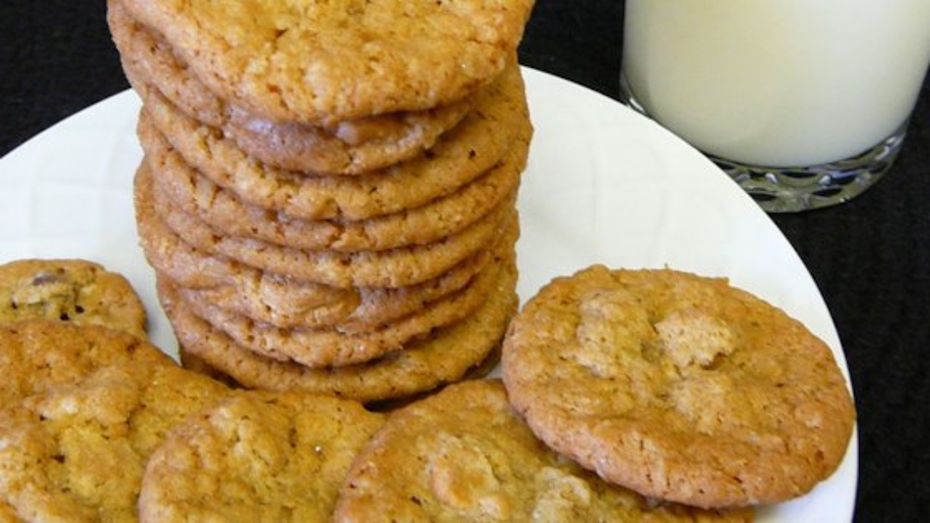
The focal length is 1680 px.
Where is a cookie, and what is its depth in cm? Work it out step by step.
Position in the image: (364, 188)
Endpoints: (148, 151), (527, 141)
Size in pixels = √((527 − 148)² + (151 − 141)²) = 379 px
True size ≈ 7.2 cm
Distance from the camera = focal length × true size ÷ size in pixels = 1680 × 7.2 ÷ 379 = 31.9 cm
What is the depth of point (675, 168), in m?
0.40
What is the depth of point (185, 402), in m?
0.34
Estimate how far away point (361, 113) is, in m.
0.30
